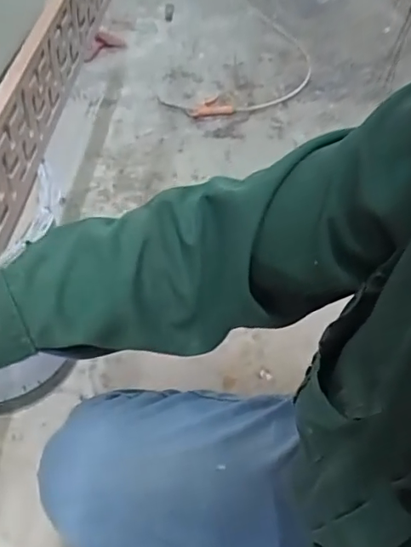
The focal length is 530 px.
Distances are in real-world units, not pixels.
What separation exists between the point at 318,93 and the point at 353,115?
110 mm

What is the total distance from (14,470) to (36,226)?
0.414 m

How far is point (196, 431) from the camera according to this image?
498 mm

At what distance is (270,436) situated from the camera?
20.47 inches

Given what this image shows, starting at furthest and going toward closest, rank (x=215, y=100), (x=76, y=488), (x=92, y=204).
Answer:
(x=215, y=100) > (x=92, y=204) > (x=76, y=488)

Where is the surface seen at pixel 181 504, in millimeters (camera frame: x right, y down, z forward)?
(-21, 205, 477)

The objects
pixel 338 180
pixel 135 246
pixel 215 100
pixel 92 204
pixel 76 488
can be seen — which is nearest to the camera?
pixel 338 180

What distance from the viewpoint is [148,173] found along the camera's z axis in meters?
1.228

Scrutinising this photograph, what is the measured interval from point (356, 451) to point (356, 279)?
10.7 cm

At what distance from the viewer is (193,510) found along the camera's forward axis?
48.0 cm

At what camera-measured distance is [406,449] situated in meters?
0.292

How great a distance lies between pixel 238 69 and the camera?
1474mm

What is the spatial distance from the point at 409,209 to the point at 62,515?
379mm

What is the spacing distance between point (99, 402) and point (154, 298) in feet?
0.659

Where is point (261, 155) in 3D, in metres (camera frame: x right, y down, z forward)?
(0.137, -0.290, 1.279)

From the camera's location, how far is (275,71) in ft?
4.642

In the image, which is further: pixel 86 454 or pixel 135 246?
pixel 86 454

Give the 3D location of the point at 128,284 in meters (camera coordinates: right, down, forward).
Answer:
(-0.053, 0.007, 0.369)

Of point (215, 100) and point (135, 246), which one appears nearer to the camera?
point (135, 246)

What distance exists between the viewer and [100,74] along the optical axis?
140.9cm

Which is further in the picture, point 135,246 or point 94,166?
point 94,166

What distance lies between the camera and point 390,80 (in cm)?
145.7

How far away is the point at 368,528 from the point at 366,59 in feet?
4.537
